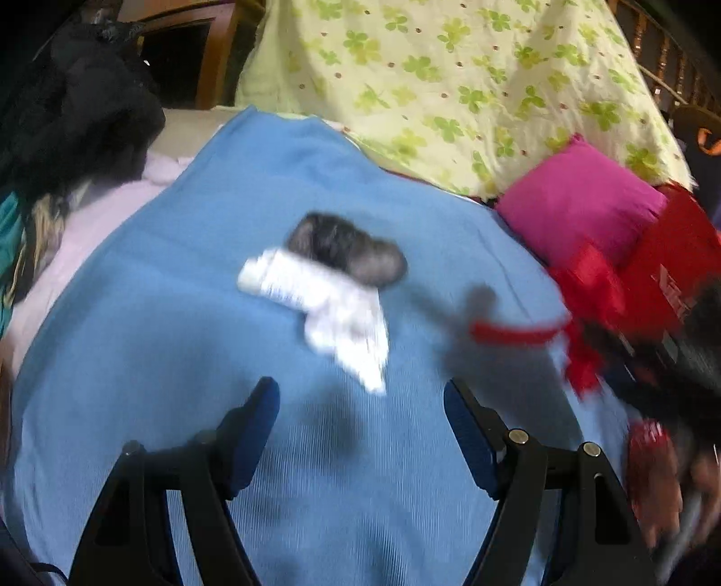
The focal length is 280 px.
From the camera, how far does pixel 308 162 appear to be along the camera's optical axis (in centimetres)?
44.1

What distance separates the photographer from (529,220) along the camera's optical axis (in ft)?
1.699

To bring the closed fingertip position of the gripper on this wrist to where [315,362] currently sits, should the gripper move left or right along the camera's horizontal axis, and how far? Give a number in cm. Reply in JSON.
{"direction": "left", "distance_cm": 3.3}

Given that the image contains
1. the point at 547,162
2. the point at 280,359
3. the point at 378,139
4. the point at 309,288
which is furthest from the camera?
the point at 378,139

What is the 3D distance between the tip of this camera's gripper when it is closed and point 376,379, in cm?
7.4

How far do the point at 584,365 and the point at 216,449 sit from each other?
22.8 cm

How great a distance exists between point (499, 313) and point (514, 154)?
71.6 centimetres

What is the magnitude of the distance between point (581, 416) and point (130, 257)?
1.695 ft

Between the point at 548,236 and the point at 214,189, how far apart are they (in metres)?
0.618

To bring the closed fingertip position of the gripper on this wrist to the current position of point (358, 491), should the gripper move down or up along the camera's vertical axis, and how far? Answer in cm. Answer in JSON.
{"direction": "down", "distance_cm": 7.6}

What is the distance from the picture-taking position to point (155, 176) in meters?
0.344

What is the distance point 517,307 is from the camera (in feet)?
1.065

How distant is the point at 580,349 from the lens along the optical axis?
0.152 meters

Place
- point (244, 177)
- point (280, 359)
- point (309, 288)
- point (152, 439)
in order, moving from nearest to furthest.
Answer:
point (152, 439) → point (280, 359) → point (309, 288) → point (244, 177)

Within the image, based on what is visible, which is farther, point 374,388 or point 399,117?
point 399,117

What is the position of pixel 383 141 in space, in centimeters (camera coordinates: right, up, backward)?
(6.2, 45.3, -64.7)

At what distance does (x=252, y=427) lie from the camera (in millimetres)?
80

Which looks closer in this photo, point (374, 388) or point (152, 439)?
point (152, 439)

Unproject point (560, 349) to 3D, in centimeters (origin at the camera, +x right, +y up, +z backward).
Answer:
(26.0, -5.2, -28.9)

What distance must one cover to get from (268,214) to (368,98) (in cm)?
57.8

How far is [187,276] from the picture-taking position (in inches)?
8.48

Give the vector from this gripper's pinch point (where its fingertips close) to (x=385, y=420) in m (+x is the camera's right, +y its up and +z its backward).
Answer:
(0.018, -0.043, -0.052)

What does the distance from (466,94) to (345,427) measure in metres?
0.993

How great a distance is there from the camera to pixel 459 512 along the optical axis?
0.142 metres

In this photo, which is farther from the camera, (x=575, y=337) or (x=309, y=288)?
(x=309, y=288)

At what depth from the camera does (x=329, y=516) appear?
127 millimetres

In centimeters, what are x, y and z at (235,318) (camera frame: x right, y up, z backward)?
(-9.9, -0.7, -20.3)
